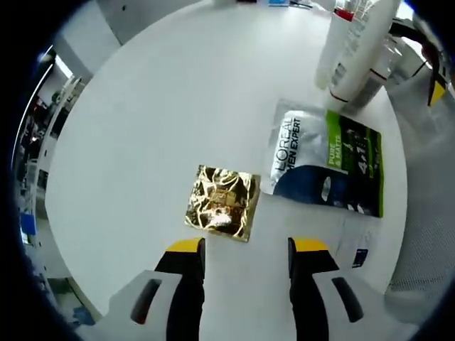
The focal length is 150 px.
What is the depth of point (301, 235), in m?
0.127
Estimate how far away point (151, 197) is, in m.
0.147
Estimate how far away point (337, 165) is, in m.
0.136
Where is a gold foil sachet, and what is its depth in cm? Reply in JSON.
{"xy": [223, 199], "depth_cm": 14.1}
